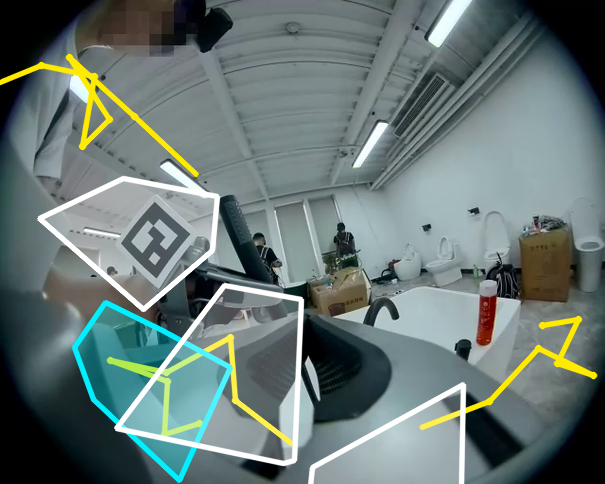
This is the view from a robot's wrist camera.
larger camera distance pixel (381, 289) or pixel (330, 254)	Pixel (330, 254)
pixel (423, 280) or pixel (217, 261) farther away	Pixel (217, 261)
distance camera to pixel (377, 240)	4.70 m
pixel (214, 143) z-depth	2.20 m
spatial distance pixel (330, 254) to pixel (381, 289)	1.93 m
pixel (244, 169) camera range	3.27 m
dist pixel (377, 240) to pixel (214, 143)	5.40 m
